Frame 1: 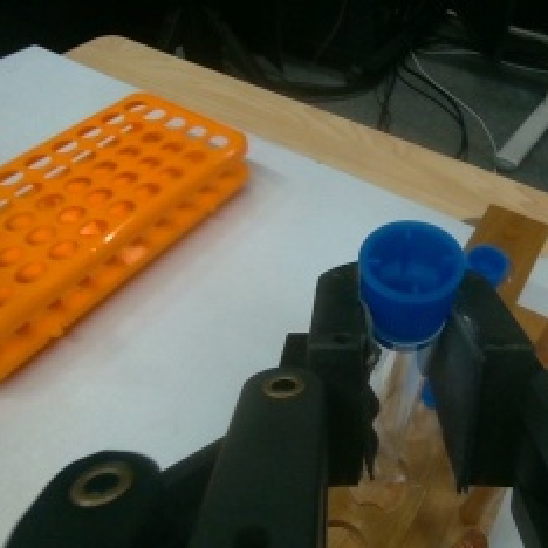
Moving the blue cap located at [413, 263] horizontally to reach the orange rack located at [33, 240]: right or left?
Left
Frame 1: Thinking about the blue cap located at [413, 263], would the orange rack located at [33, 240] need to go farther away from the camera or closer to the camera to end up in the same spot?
Closer
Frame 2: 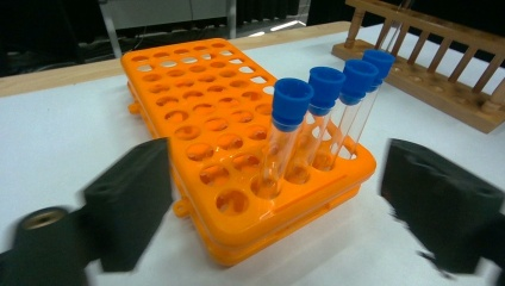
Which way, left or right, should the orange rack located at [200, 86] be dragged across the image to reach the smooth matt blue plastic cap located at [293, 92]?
Right
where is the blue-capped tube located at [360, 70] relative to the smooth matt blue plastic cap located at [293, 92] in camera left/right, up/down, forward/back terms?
Right: 3.8 cm, up: 1.5 cm, forward: 2.1 cm
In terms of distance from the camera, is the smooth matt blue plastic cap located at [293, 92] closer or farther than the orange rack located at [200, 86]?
Closer
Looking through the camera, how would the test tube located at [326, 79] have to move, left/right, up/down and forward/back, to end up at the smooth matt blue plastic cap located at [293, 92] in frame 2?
Left: 1.7 cm, down: 0.8 cm, back: 1.0 cm
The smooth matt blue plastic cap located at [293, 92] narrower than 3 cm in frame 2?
Yes
